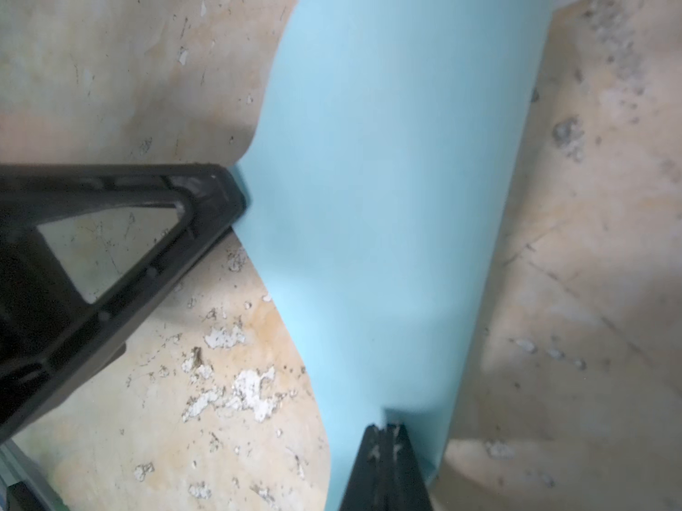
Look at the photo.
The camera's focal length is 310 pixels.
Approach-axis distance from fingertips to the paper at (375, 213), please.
2.4 centimetres more.
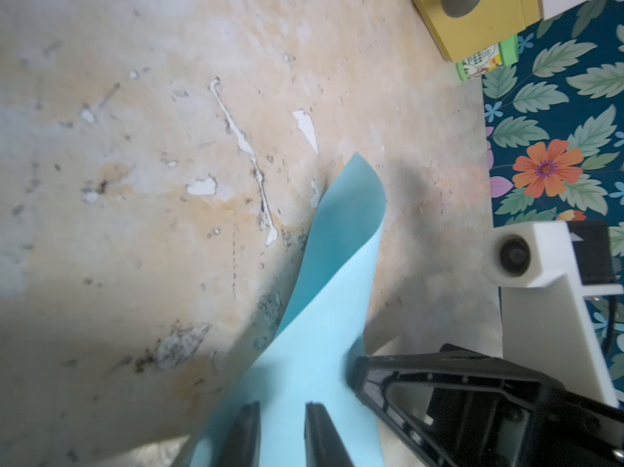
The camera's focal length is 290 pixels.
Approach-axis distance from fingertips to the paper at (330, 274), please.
4.0 centimetres more.
